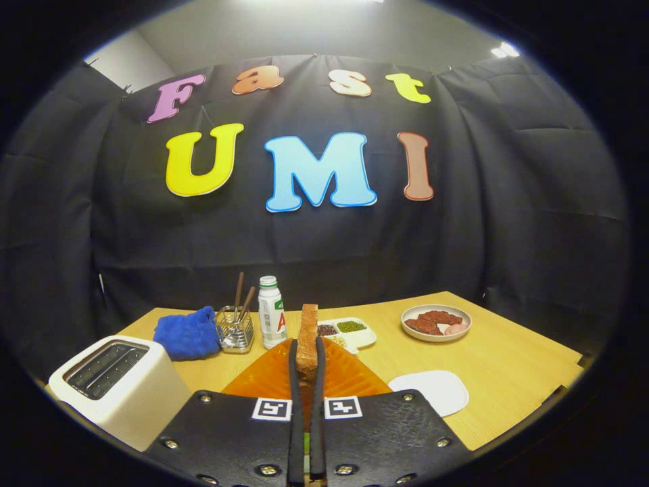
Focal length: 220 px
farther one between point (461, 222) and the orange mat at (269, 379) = point (461, 222)
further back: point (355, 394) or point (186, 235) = point (186, 235)
